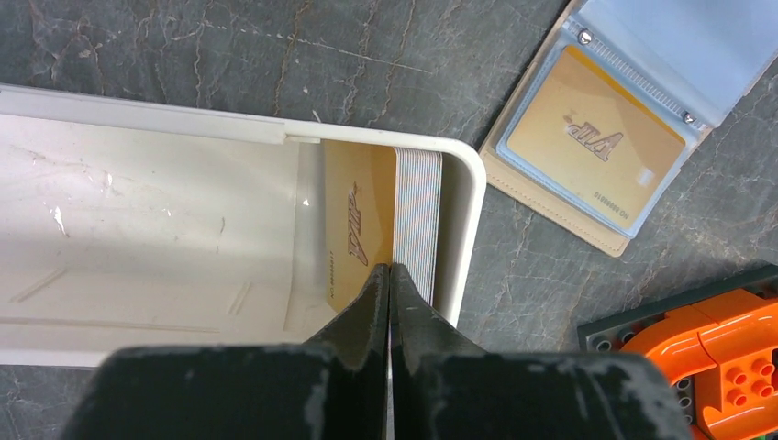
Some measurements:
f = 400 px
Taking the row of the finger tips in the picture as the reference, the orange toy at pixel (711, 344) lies below it.
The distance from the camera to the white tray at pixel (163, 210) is 186 mm.
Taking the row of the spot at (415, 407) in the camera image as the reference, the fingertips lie above it.
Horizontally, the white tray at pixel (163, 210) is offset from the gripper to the left.
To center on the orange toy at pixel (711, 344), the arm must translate right.
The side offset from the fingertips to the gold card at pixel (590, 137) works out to 96 mm right.
